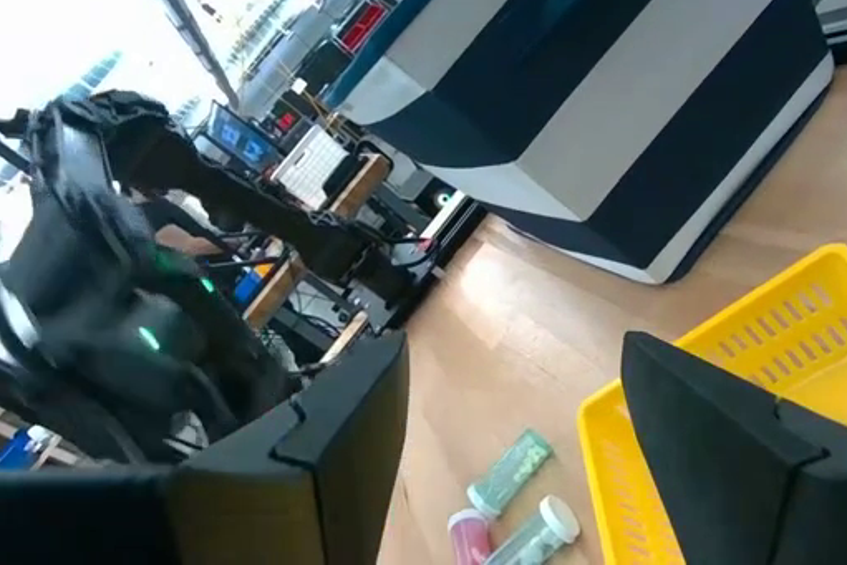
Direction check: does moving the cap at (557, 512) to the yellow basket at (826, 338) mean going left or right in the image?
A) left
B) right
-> B
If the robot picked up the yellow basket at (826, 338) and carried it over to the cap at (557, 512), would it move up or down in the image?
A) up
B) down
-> B
